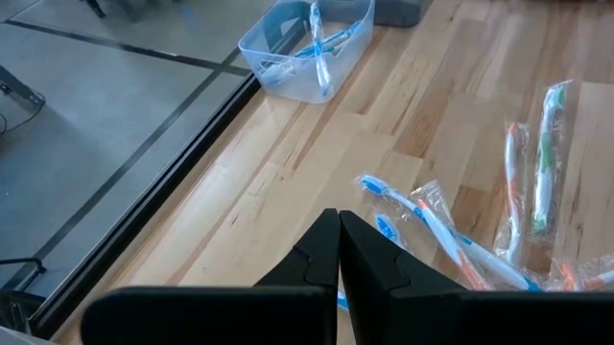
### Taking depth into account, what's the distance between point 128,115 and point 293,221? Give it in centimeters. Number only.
218

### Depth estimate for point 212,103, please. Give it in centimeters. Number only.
196

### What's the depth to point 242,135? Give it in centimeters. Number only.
44

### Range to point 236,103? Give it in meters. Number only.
0.47

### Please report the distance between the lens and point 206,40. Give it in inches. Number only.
98

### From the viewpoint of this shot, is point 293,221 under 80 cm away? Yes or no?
Yes

